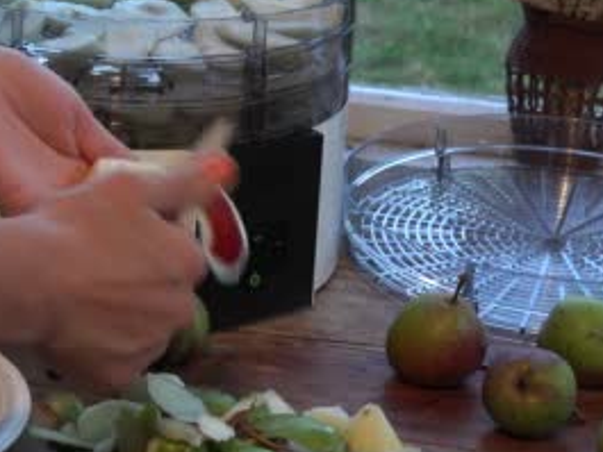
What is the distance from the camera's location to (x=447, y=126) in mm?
1738

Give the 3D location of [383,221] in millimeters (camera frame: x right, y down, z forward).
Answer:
(74, -4, 1656)

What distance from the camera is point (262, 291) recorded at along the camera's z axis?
1.49 meters

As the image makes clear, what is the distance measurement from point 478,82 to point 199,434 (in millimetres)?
802

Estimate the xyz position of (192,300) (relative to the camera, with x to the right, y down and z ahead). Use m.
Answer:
(-0.06, 0.04, 0.96)

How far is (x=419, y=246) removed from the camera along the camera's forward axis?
1600mm

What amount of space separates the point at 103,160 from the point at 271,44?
386mm

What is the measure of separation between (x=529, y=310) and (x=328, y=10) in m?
0.30

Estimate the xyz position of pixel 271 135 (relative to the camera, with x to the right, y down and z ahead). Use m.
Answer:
(-0.02, -0.07, 1.45)

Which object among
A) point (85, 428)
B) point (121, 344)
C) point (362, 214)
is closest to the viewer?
point (121, 344)

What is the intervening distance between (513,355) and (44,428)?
1.15ft

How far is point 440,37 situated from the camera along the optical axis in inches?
75.2

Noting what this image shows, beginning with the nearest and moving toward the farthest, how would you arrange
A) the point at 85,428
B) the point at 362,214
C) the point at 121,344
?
the point at 121,344 → the point at 85,428 → the point at 362,214

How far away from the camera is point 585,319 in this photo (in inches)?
55.3

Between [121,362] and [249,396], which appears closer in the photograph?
[121,362]

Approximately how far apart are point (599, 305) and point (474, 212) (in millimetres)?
263

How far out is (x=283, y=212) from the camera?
1464 mm

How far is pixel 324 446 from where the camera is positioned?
4.15ft

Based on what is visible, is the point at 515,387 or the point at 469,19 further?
the point at 469,19

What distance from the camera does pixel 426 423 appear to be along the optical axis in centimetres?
136

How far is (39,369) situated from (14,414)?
144mm

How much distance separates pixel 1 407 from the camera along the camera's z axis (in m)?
1.26

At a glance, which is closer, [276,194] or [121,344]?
[121,344]
